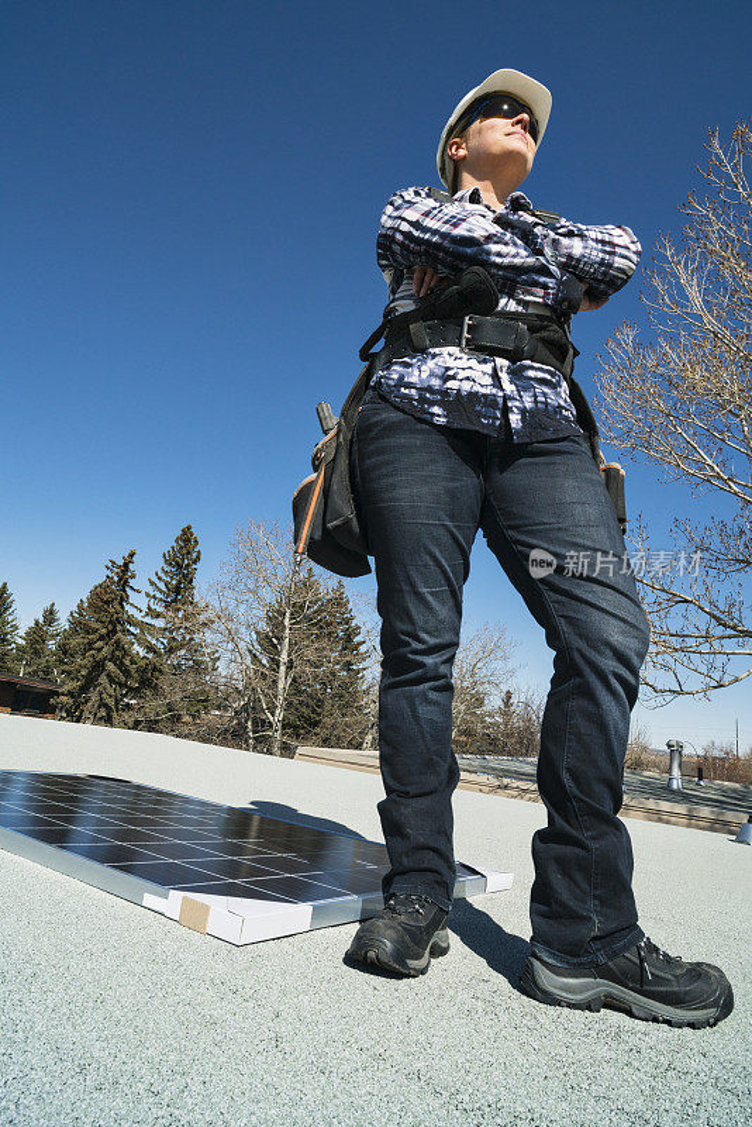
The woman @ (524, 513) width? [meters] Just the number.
0.403

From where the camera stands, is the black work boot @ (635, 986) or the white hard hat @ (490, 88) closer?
black work boot

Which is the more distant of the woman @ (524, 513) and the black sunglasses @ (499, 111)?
black sunglasses

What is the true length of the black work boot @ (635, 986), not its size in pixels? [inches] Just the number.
11.5

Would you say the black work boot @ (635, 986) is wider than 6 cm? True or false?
true

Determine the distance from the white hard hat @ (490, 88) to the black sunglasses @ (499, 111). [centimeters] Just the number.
5.6

